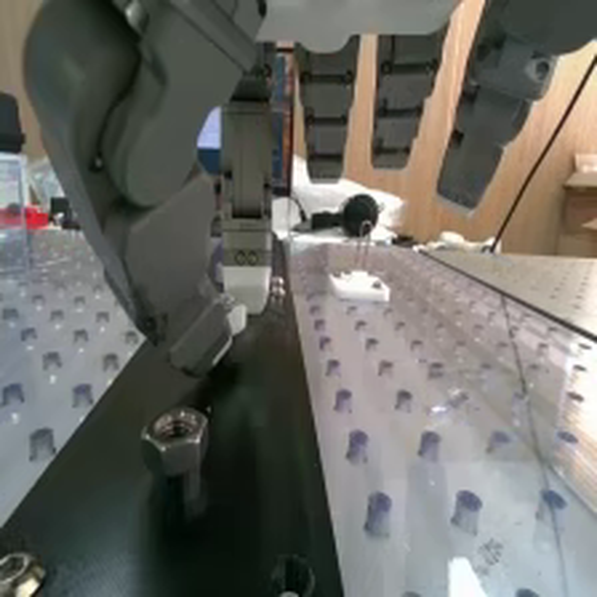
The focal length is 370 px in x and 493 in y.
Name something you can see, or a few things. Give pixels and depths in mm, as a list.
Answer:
- hexagonal metal nut (177, 441): 76 mm

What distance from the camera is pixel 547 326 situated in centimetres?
23.4

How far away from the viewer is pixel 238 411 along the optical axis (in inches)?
4.54

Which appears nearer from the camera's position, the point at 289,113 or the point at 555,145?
the point at 289,113

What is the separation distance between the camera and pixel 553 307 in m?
0.281

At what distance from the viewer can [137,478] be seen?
8.8cm

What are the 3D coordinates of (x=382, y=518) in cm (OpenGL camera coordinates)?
(2.0, -4.2, -9.3)

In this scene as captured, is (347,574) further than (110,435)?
No

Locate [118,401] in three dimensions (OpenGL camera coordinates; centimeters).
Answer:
(-5.9, -2.5, -11.6)

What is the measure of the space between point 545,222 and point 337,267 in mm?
3153

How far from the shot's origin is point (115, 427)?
104 millimetres

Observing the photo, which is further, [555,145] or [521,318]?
[555,145]

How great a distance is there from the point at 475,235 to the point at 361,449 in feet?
9.824

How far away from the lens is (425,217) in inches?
105.56

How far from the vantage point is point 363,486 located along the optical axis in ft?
0.336

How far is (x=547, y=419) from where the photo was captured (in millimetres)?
137

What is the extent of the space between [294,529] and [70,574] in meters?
0.043

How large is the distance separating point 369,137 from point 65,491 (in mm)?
2639
